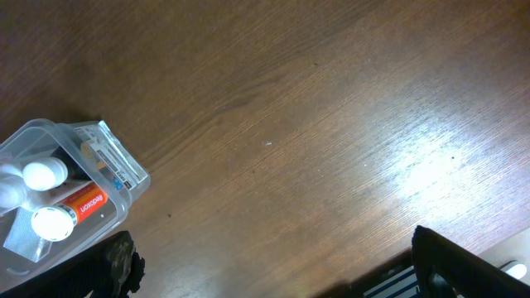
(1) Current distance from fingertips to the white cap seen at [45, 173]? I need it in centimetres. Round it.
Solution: Approx. 26 centimetres.
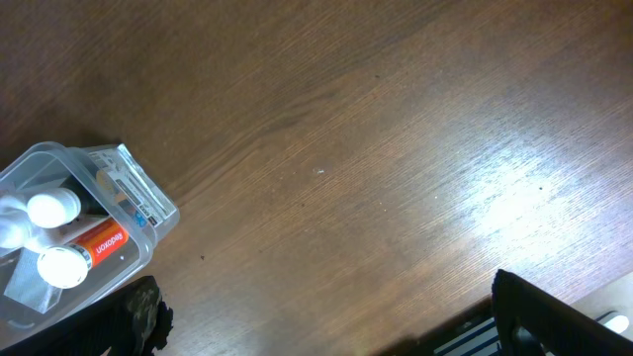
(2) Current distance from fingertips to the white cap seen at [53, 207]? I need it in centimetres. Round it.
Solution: Approx. 26 centimetres.
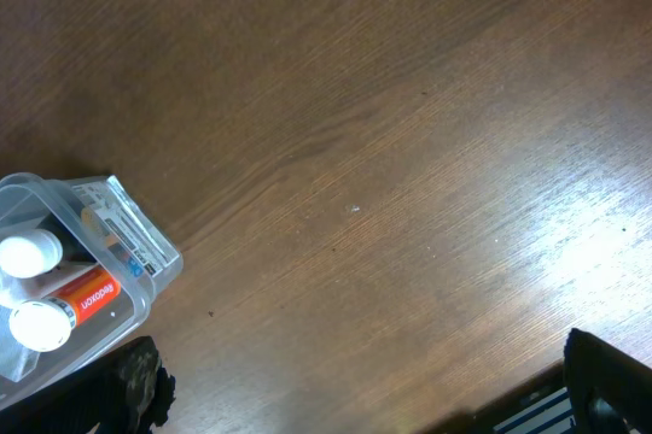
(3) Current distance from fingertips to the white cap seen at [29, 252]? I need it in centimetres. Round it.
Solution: Approx. 26 centimetres.
